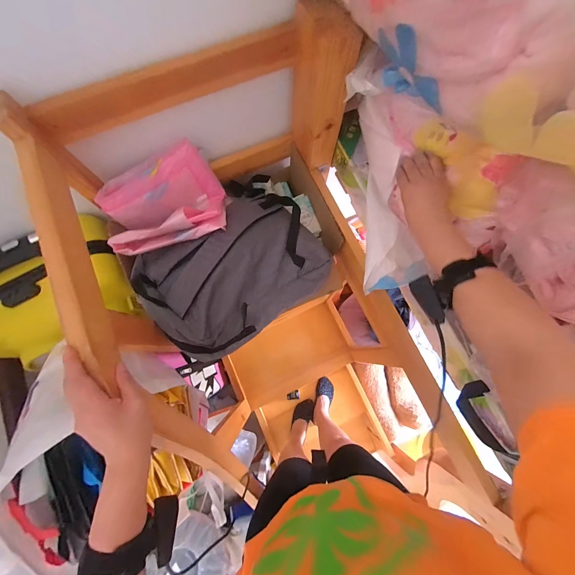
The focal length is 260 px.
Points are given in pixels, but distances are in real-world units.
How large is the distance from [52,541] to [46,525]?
32 mm

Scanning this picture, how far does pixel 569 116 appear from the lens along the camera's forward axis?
179 mm

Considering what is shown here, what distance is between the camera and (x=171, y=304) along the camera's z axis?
0.547 metres

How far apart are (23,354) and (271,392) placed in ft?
2.896

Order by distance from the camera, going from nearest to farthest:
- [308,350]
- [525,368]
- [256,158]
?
[525,368]
[256,158]
[308,350]

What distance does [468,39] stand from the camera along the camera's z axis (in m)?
0.252

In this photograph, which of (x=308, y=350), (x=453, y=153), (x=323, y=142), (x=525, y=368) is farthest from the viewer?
(x=308, y=350)

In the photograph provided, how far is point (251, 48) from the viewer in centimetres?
49.5

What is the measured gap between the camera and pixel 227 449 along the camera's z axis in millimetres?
616

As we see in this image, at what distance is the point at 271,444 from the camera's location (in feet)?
4.021

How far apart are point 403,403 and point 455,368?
891 millimetres

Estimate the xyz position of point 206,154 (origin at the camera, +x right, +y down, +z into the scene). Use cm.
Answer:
(-21.1, -34.7, 68.3)

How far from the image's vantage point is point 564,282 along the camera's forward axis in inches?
12.30

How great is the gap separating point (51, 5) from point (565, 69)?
76.3 centimetres

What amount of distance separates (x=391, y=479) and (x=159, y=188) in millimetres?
856

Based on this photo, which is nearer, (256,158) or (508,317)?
(508,317)

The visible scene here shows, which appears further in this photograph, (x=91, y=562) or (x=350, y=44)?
(x=350, y=44)

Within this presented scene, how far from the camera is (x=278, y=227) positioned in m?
0.629

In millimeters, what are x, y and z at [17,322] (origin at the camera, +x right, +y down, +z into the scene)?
(-613, 79, 596)

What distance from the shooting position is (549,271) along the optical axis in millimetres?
329

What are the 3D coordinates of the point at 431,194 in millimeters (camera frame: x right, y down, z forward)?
(229, -148, 418)

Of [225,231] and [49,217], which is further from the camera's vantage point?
[225,231]

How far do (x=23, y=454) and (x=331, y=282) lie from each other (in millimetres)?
694
